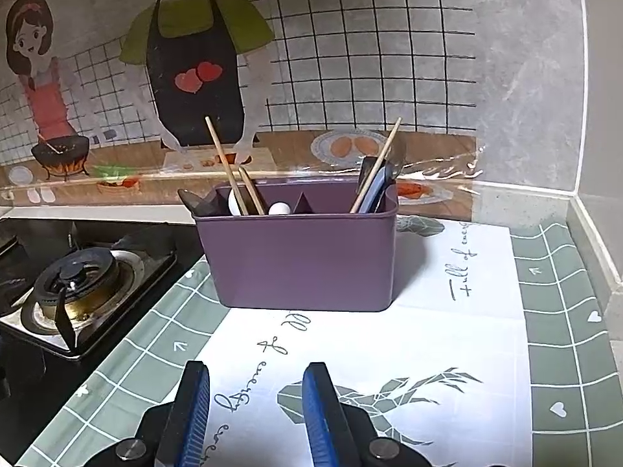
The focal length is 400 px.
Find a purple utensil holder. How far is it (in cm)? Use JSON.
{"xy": [329, 260], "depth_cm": 35.4}
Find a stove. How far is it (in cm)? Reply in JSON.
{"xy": [63, 266], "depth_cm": 49.9}
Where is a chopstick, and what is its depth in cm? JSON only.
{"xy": [372, 175], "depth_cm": 36.3}
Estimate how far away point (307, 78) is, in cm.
47.7
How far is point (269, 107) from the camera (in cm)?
52.5
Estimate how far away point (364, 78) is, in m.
0.446
